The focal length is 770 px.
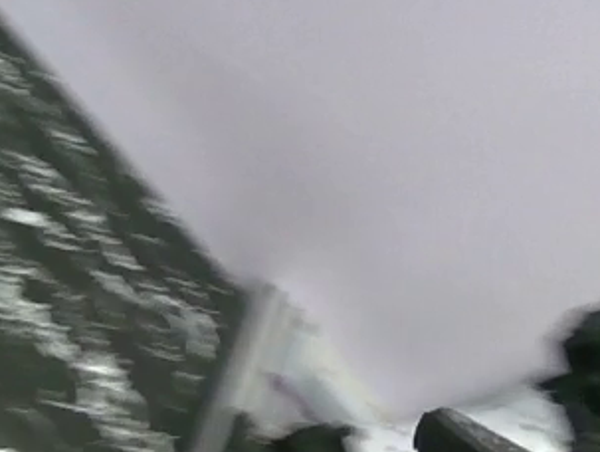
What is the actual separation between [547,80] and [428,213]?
184 millimetres

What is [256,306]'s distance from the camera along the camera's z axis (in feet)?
2.945

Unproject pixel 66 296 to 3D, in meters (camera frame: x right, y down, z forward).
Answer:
(-0.205, 0.061, 0.659)

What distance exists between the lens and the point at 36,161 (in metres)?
0.707

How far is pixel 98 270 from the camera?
707mm

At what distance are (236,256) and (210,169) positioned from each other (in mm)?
105

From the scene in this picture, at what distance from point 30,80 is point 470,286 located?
536mm

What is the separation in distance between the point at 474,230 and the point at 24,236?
1.597 feet

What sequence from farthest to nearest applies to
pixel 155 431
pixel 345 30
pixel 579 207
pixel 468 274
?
1. pixel 468 274
2. pixel 579 207
3. pixel 345 30
4. pixel 155 431

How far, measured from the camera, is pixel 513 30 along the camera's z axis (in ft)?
2.502

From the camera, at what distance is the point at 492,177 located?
0.846 metres

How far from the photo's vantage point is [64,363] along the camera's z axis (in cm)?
62.3

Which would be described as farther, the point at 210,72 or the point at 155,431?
the point at 210,72

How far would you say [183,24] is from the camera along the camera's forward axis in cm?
81.3

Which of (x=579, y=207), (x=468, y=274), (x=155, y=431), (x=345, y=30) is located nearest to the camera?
(x=155, y=431)

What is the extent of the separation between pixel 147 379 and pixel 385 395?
435 millimetres

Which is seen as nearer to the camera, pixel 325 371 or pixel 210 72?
pixel 210 72

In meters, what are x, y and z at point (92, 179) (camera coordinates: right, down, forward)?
(-0.206, -0.046, 0.759)

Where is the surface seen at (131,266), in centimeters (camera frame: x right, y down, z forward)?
(-16.6, 4.0, 75.0)

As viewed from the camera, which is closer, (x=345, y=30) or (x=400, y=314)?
(x=345, y=30)

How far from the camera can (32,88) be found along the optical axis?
29.47 inches

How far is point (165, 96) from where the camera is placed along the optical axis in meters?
0.861

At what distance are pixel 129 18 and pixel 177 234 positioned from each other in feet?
0.755
